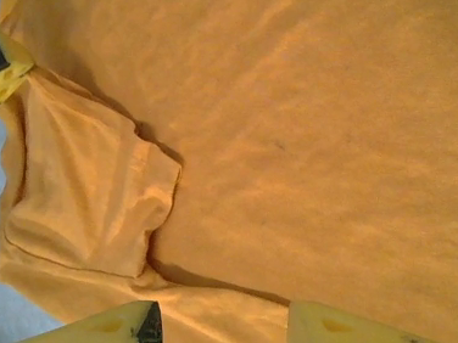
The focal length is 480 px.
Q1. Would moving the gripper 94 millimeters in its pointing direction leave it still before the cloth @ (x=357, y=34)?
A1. Yes

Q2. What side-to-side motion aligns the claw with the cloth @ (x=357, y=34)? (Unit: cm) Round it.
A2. 6 centimeters right

